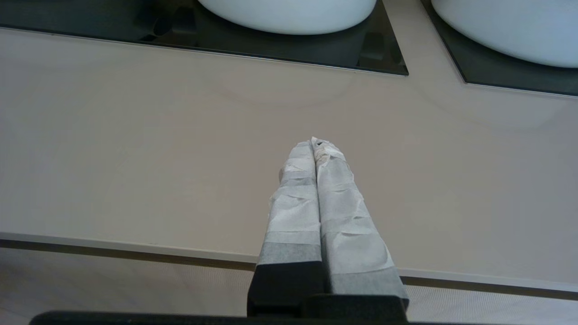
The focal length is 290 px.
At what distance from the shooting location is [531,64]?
434mm

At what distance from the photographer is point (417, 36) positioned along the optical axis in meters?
0.469

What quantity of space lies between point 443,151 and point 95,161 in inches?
13.83

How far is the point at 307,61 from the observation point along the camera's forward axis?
1.298ft

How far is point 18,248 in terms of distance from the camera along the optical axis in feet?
0.721

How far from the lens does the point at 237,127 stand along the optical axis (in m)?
0.311

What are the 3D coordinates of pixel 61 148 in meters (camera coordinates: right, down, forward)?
(-0.221, -0.015, 0.277)

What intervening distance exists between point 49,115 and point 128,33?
0.557ft

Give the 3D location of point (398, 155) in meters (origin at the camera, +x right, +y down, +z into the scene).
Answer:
(0.112, -0.008, 0.305)

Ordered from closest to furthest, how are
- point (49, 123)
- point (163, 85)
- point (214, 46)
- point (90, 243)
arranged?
point (90, 243) → point (49, 123) → point (163, 85) → point (214, 46)

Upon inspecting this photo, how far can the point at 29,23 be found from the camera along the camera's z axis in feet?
1.318

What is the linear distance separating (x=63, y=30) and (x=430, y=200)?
51.0 cm

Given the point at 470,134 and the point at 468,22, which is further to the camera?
the point at 468,22

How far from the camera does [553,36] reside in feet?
1.283

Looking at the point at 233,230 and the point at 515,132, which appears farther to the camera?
the point at 515,132

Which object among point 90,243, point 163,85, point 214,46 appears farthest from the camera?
point 214,46

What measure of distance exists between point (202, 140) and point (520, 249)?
308 mm

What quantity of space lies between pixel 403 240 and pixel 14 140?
0.374m

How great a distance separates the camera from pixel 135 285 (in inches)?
9.16

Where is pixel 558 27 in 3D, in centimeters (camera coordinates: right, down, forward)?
(35.3, -18.0, 38.1)

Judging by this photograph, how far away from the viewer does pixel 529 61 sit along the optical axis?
0.436 meters

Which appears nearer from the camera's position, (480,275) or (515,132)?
(480,275)

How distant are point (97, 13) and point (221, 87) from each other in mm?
259
